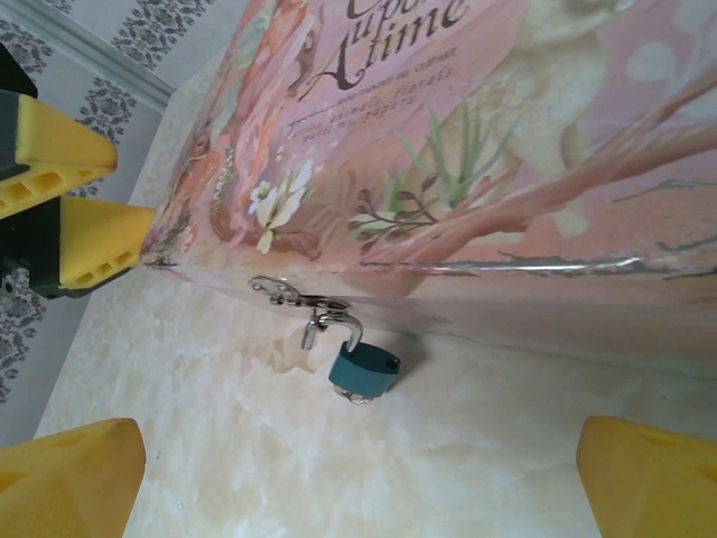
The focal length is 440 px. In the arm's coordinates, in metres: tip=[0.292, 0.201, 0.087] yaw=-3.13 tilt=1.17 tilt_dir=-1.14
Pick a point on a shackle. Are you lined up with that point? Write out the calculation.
Shackle: pixel (335, 318)
Going straight down, the gripper lands at: (527, 473)
Offset right in the picture ≈ -0.038 m
Offset up in the picture ≈ 0.050 m
Picture right, in the arm's axes = (cos(yaw), sin(yaw)) = (cos(-3.13), sin(-3.13)) = (-1.000, -0.012)
Picture up, in the arm's axes = (-sin(yaw), cos(yaw)) = (0.012, -1.000)
Move = offset right × picture right + offset up × picture up = -0.038 × (-1.000, -0.012) + 0.050 × (0.012, -1.000) = (0.039, -0.050) m
Goal = tip + move = (0.292, 0.201) + (0.039, -0.050) = (0.331, 0.151) m
Length of the move = √(0.039² + (-0.050)²) = 0.063 m
Lined up (within 0.02 m)? 0.063 ≥ 0.02, so no
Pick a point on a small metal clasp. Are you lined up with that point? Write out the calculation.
Small metal clasp: pixel (278, 291)
Going straight down, the gripper lands at: (527, 473)
Offset right in the picture ≈ -0.042 m
Offset up in the picture ≈ 0.054 m
Picture right, in the arm's axes = (cos(yaw), sin(yaw)) = (cos(-3.13), sin(-3.13)) = (-1.000, -0.012)
Picture up, in the arm's axes = (-sin(yaw), cos(yaw)) = (0.012, -1.000)
Move = offset right × picture right + offset up × picture up = -0.042 × (-1.000, -0.012) + 0.054 × (0.012, -1.000) = (0.043, -0.053) m
Goal = tip + move = (0.292, 0.201) + (0.043, -0.053) = (0.335, 0.148) m
Length of the move = √(0.043² + (-0.053)²) = 0.068 m
Lined up (within 0.02 m)? 0.068 ≥ 0.02, so no
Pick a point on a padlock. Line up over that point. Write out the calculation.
Padlock: pixel (362, 371)
Going straight down, the gripper lands at: (527, 473)
Offset right in the picture ≈ -0.045 m
Offset up in the picture ≈ 0.038 m
Picture right, in the arm's axes = (cos(yaw), sin(yaw)) = (cos(-3.13), sin(-3.13)) = (-1.000, -0.012)
Picture up, in the arm's axes = (-sin(yaw), cos(yaw)) = (0.012, -1.000)
Move = offset right × picture right + offset up × picture up = -0.045 × (-1.000, -0.012) + 0.038 × (0.012, -1.000) = (0.045, -0.037) m
Goal = tip + move = (0.292, 0.201) + (0.045, -0.037) = (0.337, 0.164) m
Length of the move = √(0.045² + (-0.037)²) = 0.058 m
Lined up before the move (within 0.02 m)? 0.058 ≥ 0.02, so no
